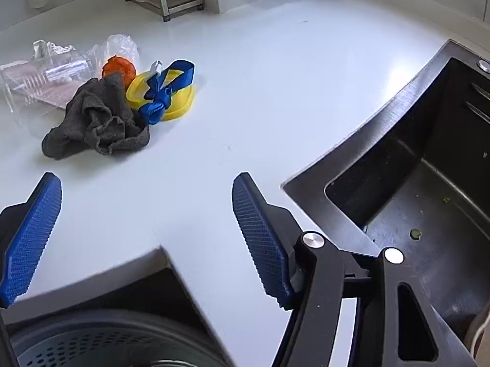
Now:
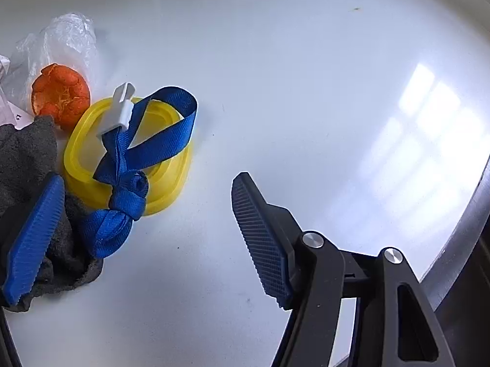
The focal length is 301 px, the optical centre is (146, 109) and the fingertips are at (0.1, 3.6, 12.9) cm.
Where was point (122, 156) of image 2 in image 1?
[159, 85]
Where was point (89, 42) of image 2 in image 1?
[134, 47]
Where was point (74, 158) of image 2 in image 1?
[131, 94]
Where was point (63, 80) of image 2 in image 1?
[122, 64]
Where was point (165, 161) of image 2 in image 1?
[179, 90]
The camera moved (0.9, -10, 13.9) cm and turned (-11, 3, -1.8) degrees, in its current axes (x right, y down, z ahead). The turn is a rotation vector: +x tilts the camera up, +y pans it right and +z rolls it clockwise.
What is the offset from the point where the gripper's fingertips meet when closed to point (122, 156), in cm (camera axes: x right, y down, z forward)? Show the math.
Same point in image 1: (159, 85)
Lens distortion: small
Without the rotation = (159, 85) rotated by (11, -3, 1.8) degrees = (145, 25)
Parallax in y = 25 - 156 = -131 px
Pixels from centre = 25 - 109 = -84 px
Depth = (focal length · move down - pixels from centre · move ahead) / parallax = (301 · (-10) - (-84) · 13.9) / (-131) = (-3010 - (-1167.6)) / (-131) = -1842.4 / (-131) = 14.1 cm
Right of the camera = (x - centre x) · depth / focal length = (122 - 146) · 14.1 / 301 = -1.1 cm
Down from the camera = (y - centre y) · depth / focal length = (156 - 109) · 14.1 / 301 = 2.2 cm
From the fingertips = (right, down, depth) - fingertips = (-1.1, 2.2, 14.1) - (0.1, 3.6, 12.9) = (-1.2, -1.4, 1.2) cm
Would closing now pinch that exact spot? maybe
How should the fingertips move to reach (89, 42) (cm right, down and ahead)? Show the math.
Same point in image 1: (134, 47)
Lens distortion: small
Without the rotation = (134, 47) rotated by (11, -3, 1.8) degrees = (120, -18)
Parallax in y = -18 - 42 = -60 px
Pixels from centre = -18 - 109 = -127 px
Depth = (focal length · move down - pixels from centre · move ahead) / parallax = (301 · (-10) - (-127) · 13.9) / (-60) = (-3010 - (-1765.3)) / (-60) = -1244.7 / (-60) = 20.7 cm
Right of the camera ≈ -4.1 cm
Down from the camera ≈ -4.7 cm
From the fingertips = (right, down, depth) - fingertips = (-4.1, -4.7, 20.7) - (0.1, 3.6, 12.9) = (-4.2, -8.3, 7.8) cm
Would closing now pinch that exact spot? no
